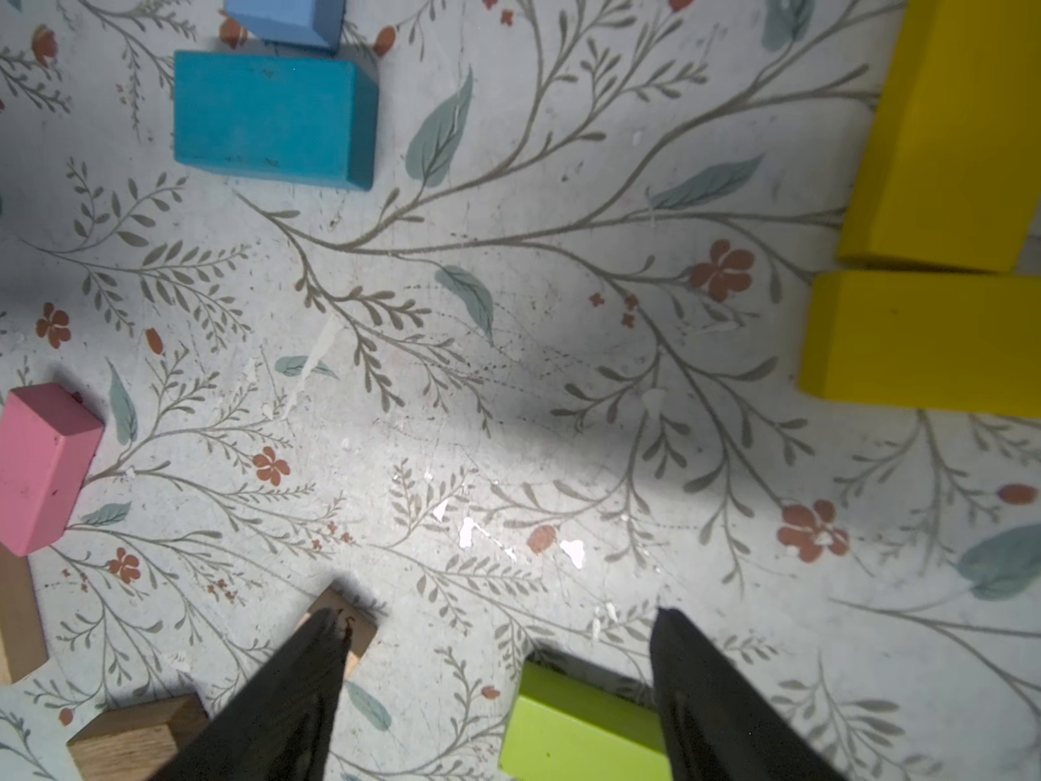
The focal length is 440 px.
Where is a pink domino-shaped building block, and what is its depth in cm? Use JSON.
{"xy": [49, 432], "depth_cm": 16.2}
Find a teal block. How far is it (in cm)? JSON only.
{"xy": [270, 118], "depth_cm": 12.8}
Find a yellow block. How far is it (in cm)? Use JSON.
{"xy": [991, 60], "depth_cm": 9.4}
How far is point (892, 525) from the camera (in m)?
0.125
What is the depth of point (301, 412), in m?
0.158
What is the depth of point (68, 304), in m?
0.171
